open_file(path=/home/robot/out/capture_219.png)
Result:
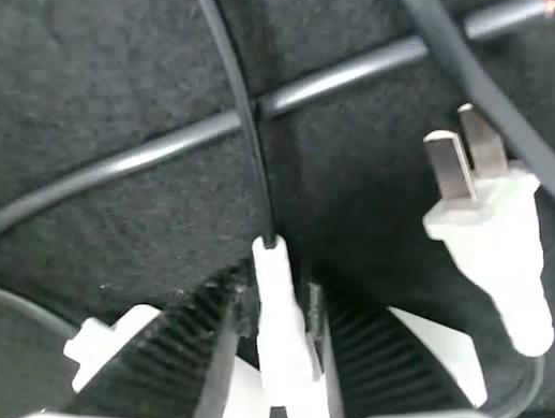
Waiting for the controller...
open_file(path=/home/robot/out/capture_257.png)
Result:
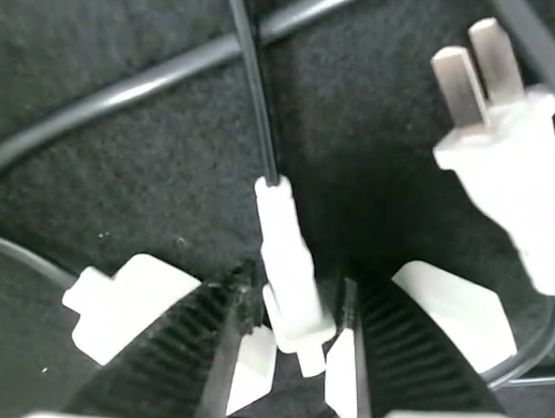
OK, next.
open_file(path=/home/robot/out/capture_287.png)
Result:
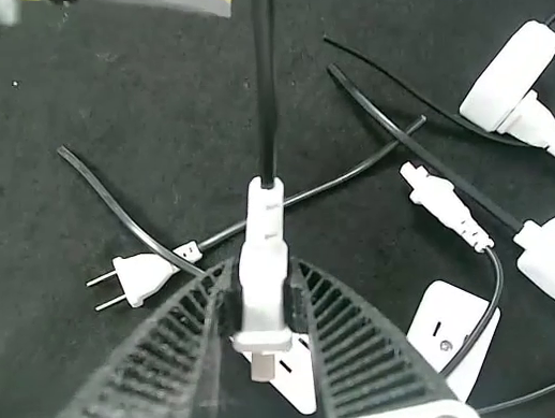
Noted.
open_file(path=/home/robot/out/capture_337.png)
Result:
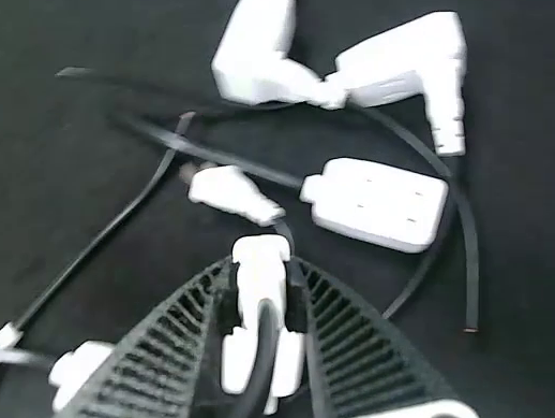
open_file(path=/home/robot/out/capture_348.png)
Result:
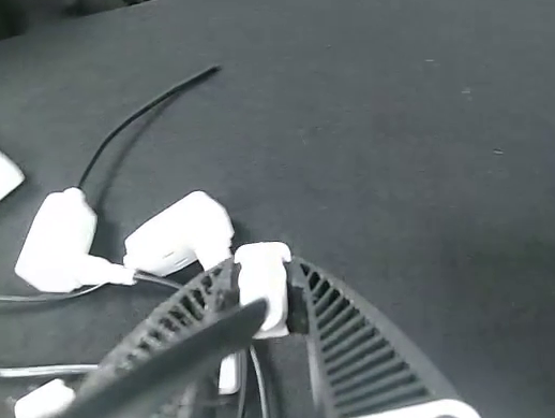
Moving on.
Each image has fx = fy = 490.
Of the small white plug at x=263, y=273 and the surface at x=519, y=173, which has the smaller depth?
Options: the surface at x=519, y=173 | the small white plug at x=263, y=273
the small white plug at x=263, y=273
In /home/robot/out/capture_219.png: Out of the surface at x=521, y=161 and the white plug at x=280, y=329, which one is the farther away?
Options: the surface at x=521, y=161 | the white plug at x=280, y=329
the white plug at x=280, y=329
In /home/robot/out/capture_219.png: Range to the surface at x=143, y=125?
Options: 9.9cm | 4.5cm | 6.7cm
9.9cm
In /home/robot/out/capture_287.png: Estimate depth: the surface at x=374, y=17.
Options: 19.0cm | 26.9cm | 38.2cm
26.9cm
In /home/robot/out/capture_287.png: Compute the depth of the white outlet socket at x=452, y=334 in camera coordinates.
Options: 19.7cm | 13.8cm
19.7cm
